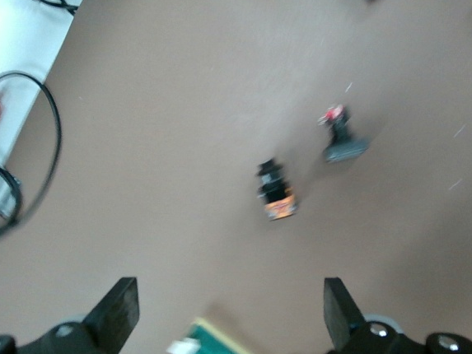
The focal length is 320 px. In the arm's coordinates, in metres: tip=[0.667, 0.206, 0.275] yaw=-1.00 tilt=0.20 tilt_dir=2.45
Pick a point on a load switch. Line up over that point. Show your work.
Load switch: at (218, 350)
Going straight down, the gripper lands at: (276, 186)
Error right in the picture: about -0.085 m
Error up in the picture: about -0.253 m
Picture right, in the arm's axes = (cos(yaw), sin(yaw)) = (cos(-1.00), sin(-1.00)) = (0.540, -0.841)
Picture up, in the arm's axes = (-sin(yaw), cos(yaw)) = (0.841, 0.540)
Move = error right * picture right + error up * picture up = -0.085 * (0.540, -0.841) + (-0.253) * (0.841, 0.540) = (-0.259, -0.065) m
Target = tip + move = (0.667, 0.206) + (-0.259, -0.065) = (0.408, 0.141) m
Length of the move = sqrt((-0.259)^2 + (-0.065)^2) = 0.267 m
Lined up before moving (within 0.02 m)? 0.267 >= 0.02, so no
